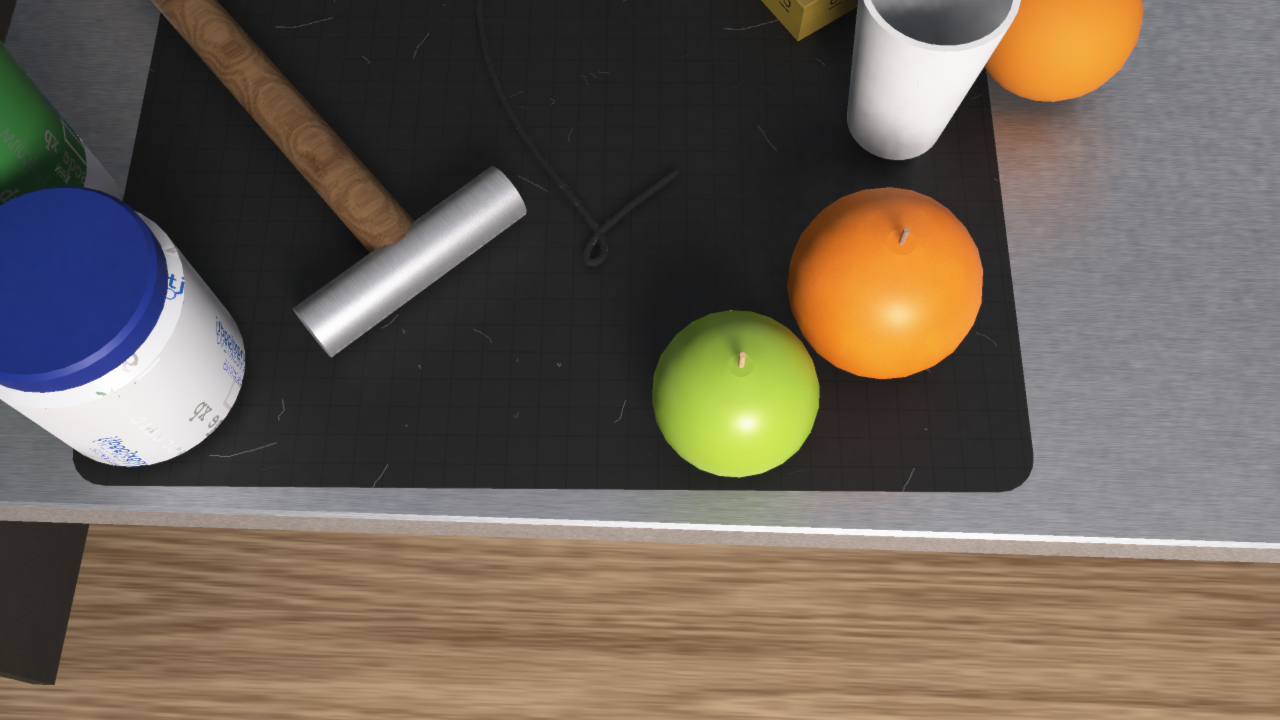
more distant of the cup at x=916, y=74 / the jar at x=110, y=329: The cup.
farther target (the spot at pixel x=753, y=676, the hammer at x=347, y=187): The spot at pixel x=753, y=676.
lens-to-spot at pixel x=275, y=592 distance: 44 in.
the spot at pixel x=750, y=329 or the spot at pixel x=231, y=57 in front: The spot at pixel x=750, y=329.
